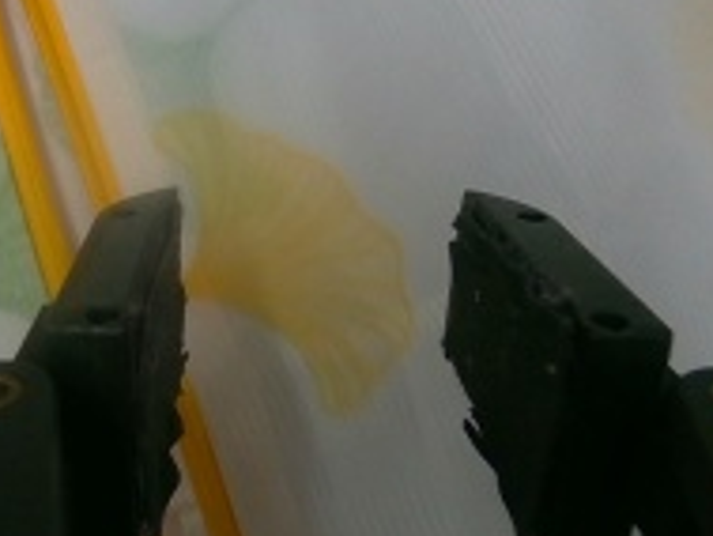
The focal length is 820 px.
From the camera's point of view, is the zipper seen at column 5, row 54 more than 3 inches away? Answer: yes
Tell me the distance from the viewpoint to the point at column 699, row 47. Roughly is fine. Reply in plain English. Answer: From the viewpoint of this photo, the point at column 699, row 47 is 6 inches away.
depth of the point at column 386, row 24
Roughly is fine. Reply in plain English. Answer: The camera depth at the point at column 386, row 24 is 6 inches.
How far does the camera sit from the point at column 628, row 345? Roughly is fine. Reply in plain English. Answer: From where the picture was taken, the point at column 628, row 345 is about 3 inches away.
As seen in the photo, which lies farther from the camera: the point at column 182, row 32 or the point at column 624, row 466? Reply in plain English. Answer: Of the point at column 182, row 32 and the point at column 624, row 466, the more distant from the viewpoint is the point at column 182, row 32.
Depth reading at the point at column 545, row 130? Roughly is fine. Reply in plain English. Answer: The point at column 545, row 130 appears at a camera distance of 6 inches.
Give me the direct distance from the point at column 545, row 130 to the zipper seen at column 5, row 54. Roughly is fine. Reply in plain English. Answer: As the crow flies, the point at column 545, row 130 to the zipper seen at column 5, row 54 is 4 inches.
